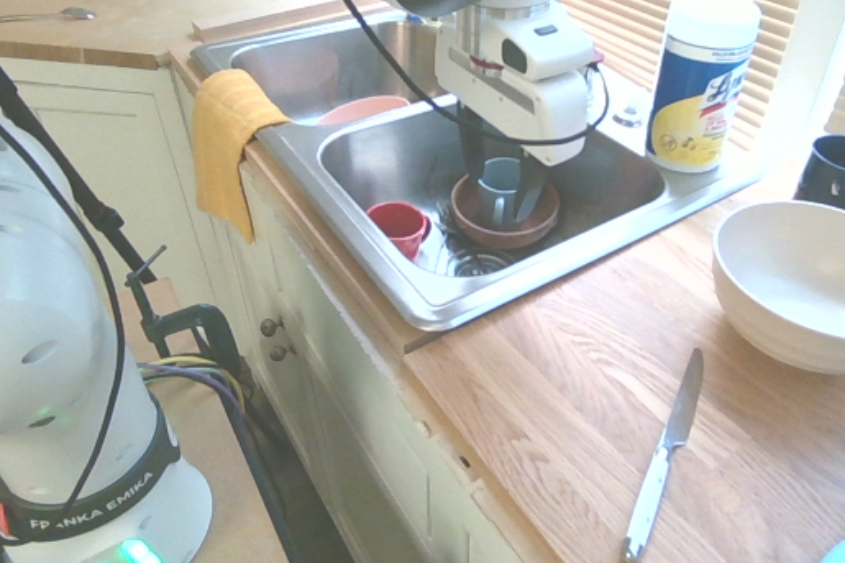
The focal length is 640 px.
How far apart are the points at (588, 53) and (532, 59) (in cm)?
5.2
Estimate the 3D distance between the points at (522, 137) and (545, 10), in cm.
11.0
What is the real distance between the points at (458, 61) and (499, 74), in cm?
6.9
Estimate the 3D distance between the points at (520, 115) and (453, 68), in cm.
11.3
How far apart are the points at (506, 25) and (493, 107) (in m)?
0.10
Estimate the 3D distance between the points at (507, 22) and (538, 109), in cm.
7.6
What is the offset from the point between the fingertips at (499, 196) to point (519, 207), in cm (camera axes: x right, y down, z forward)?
1.6, 1.2, -4.8
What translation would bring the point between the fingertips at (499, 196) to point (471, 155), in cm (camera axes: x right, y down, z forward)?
-3.0, -4.4, 0.3
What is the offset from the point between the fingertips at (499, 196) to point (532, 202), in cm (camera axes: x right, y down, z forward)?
2.9, 0.8, -4.6
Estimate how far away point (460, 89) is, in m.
0.65
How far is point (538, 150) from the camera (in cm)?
56.2
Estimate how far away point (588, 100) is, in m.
0.54
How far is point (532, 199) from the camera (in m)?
0.64
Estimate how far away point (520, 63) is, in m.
0.52
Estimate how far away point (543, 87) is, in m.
0.52
